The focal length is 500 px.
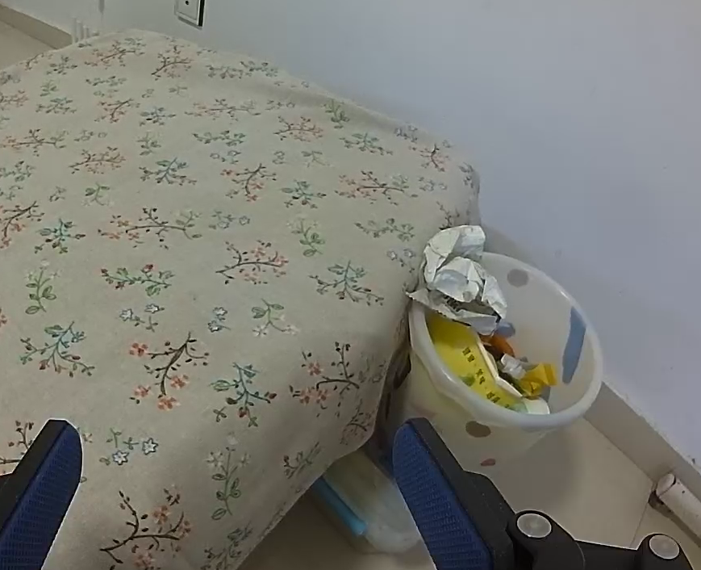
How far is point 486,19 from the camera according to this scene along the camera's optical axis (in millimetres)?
583

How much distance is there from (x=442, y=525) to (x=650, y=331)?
0.69 m

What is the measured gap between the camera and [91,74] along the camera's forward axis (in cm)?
53.0

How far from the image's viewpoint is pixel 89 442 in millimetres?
243

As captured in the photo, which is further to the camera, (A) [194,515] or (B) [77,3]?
(B) [77,3]

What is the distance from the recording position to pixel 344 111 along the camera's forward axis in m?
0.55

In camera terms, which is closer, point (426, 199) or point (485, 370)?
point (485, 370)

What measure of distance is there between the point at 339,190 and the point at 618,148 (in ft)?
1.26

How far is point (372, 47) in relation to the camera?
0.71 m

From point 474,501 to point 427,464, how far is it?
0.051 feet

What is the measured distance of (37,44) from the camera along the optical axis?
1.32m

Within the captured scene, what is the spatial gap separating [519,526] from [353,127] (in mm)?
518

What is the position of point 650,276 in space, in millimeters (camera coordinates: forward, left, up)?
(603, -424, 14)

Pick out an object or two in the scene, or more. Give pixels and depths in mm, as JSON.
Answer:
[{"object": "floral-covered bed", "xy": [90, 244], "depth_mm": 341}, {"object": "white polka-dot plastic waste bin", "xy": [575, 374], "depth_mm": 435}]

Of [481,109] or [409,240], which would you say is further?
[481,109]

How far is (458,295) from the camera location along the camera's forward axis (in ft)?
1.26

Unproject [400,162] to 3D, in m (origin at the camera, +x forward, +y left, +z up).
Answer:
(0.515, -0.056, 0.128)

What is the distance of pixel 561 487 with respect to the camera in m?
0.66
